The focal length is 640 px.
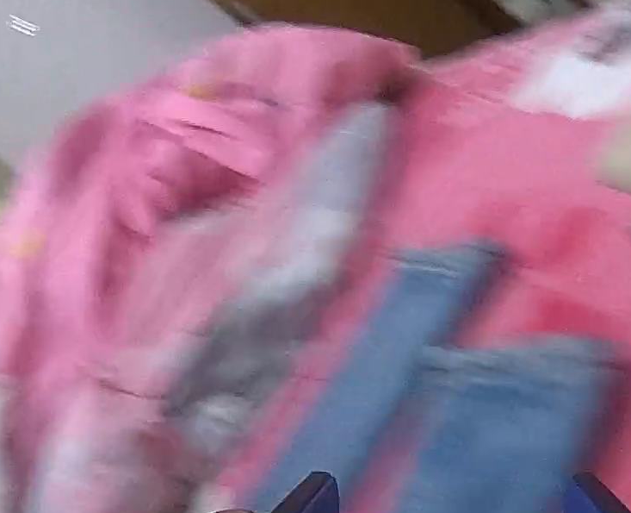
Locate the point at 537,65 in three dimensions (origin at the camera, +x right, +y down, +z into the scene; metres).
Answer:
(0.188, -0.173, 0.529)

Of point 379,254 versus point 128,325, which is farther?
point 128,325

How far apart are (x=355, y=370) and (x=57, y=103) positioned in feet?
8.002

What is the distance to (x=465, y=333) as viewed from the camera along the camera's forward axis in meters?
0.327

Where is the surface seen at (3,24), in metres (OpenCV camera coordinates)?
(-1.336, -0.985, 2.362)

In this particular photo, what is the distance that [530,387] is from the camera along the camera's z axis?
0.710ft

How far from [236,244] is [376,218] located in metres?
0.145

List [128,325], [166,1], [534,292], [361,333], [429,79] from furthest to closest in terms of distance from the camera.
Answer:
[166,1] → [429,79] → [128,325] → [361,333] → [534,292]

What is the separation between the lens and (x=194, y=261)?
737 mm

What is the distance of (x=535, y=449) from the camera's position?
20.0 cm

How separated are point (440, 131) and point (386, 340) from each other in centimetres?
31.8

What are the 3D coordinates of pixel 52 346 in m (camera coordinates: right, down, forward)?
(-0.314, 0.095, 0.714)

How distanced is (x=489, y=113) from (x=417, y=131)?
0.178 m

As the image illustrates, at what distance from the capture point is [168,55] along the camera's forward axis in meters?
2.481

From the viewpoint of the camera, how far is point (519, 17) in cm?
250.8

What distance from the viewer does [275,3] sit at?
7.126 ft

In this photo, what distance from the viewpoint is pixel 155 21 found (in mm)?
2449

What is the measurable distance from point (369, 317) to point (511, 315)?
0.511 ft

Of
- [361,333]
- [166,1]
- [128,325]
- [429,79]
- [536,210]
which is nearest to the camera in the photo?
[536,210]

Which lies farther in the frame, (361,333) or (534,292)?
(361,333)

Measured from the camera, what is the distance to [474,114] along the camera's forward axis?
1.907 ft

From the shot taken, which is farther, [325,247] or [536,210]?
[325,247]

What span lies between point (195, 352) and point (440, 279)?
0.902ft
